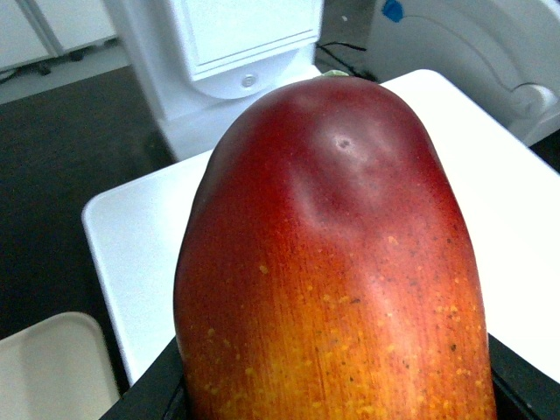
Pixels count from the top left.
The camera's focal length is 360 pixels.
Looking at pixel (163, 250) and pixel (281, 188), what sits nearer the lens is pixel (281, 188).
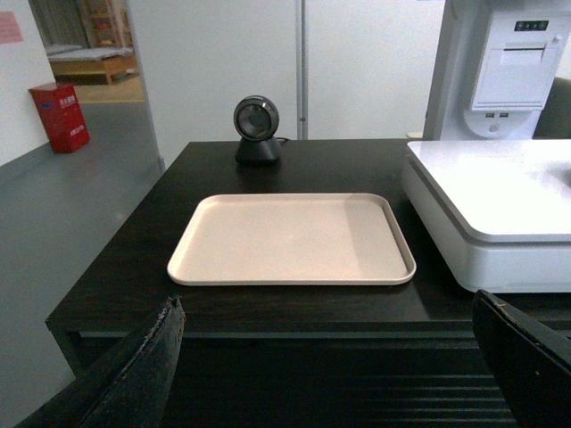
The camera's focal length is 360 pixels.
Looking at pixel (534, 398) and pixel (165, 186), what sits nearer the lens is pixel (534, 398).
